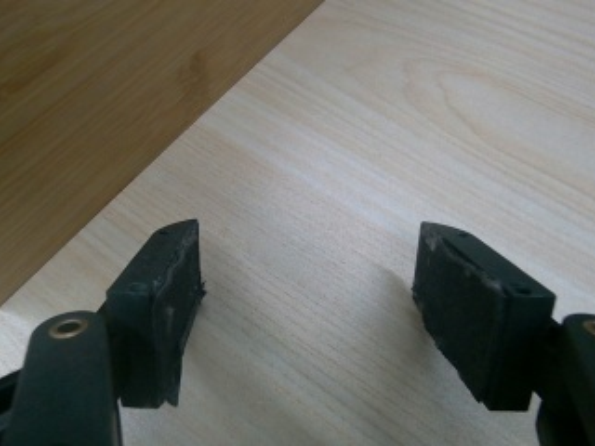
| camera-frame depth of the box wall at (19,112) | 79 mm |
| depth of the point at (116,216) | 117 mm |
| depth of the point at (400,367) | 102 mm |
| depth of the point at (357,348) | 104 mm |
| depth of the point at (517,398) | 71 mm |
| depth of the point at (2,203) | 87 mm |
